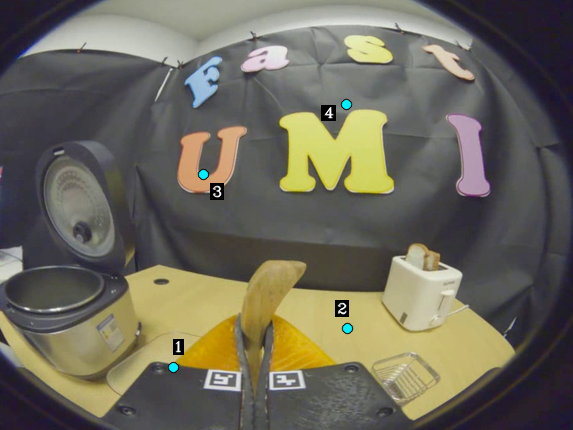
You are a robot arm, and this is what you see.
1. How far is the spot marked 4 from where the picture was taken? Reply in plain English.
66 cm.
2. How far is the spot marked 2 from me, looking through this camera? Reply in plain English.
Around 42 cm.
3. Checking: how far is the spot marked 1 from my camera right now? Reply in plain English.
6 cm or so.
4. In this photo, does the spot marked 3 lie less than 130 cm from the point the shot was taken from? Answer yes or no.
Yes
